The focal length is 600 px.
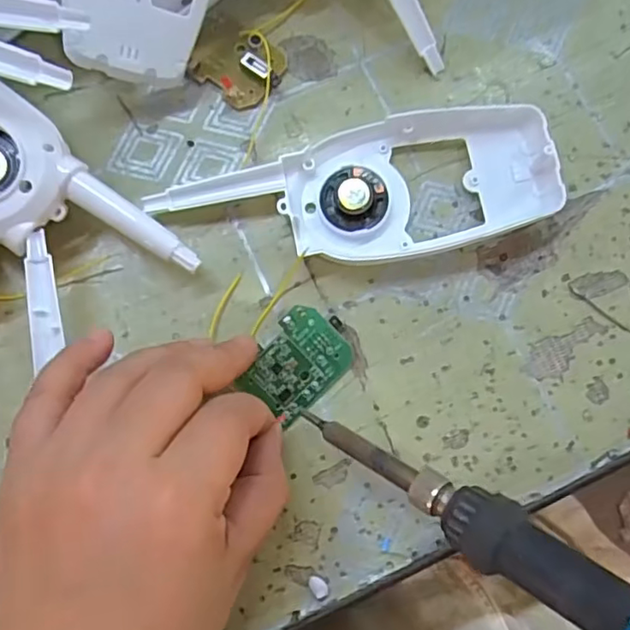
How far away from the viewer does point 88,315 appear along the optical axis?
0.828 ft

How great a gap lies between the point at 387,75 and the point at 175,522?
8.28 inches

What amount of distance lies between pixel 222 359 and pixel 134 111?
0.132 m

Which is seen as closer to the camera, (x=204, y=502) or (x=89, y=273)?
(x=204, y=502)

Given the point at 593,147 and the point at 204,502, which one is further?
the point at 593,147

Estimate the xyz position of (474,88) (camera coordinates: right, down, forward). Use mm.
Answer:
(72, -103, 273)

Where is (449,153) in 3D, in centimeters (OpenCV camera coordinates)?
(5.9, -7.1, 26.5)

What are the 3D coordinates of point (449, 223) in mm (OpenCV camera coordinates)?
(58, -39, 260)

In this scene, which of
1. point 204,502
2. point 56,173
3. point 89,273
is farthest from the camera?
point 89,273

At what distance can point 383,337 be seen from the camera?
0.250m

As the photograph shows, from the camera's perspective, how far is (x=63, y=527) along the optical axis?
16.2cm

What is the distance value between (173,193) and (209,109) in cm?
4.6

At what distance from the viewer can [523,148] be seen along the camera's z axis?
0.847 ft

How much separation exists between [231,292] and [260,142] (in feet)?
0.226

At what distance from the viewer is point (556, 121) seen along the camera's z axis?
0.885 ft

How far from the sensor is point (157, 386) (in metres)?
0.186

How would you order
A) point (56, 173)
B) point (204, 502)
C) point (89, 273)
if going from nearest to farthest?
point (204, 502) < point (56, 173) < point (89, 273)

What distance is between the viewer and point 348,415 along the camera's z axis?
0.243m

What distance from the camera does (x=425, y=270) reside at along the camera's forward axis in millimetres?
256

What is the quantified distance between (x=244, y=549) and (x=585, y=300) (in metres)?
0.170

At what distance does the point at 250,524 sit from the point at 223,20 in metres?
0.218

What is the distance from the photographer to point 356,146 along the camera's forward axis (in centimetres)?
26.0

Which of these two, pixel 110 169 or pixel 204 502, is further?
pixel 110 169
